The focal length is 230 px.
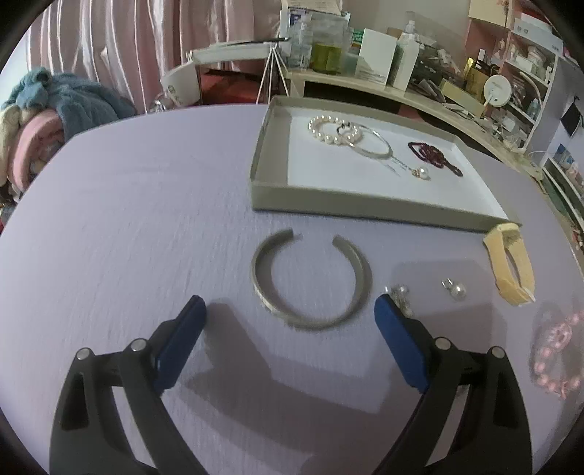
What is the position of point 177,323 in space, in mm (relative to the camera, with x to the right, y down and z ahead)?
(-48, 36, 81)

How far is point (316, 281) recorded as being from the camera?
0.132 m

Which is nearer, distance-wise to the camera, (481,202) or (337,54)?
(481,202)

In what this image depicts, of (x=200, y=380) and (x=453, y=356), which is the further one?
(x=200, y=380)

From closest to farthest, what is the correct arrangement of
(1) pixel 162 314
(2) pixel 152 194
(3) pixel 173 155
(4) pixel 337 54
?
(1) pixel 162 314 < (2) pixel 152 194 < (3) pixel 173 155 < (4) pixel 337 54

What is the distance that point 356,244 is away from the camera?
0.495ft

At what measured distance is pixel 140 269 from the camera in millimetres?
125

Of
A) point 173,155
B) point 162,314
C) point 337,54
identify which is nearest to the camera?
point 162,314

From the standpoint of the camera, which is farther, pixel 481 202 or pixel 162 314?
pixel 481 202

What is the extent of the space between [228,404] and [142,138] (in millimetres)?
309

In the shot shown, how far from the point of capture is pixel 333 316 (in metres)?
0.120

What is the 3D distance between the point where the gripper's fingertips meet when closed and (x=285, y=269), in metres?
0.018

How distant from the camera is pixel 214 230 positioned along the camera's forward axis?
149mm

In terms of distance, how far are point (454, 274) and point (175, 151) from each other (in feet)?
0.958

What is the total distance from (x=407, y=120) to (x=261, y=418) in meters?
0.368

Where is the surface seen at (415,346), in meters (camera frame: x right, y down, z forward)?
(0.047, 0.040, 0.068)

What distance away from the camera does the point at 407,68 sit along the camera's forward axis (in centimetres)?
50.8

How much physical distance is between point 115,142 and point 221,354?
1.064 feet

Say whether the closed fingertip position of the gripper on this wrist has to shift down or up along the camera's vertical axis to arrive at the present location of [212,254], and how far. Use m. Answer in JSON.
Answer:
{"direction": "up", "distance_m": 0.025}

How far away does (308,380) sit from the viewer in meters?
0.097

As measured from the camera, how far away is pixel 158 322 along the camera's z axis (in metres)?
0.107

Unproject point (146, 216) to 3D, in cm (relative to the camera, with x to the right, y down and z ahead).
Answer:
(-11.5, -1.8, 15.2)

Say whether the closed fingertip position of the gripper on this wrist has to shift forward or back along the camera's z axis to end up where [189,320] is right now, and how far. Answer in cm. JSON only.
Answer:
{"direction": "back", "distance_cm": 4.1}

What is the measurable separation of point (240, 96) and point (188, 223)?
0.523m

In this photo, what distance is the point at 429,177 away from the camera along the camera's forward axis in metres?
0.215

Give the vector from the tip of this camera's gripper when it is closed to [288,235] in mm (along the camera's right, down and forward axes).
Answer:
(-2, -37, 17)

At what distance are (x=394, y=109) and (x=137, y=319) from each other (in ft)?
2.706
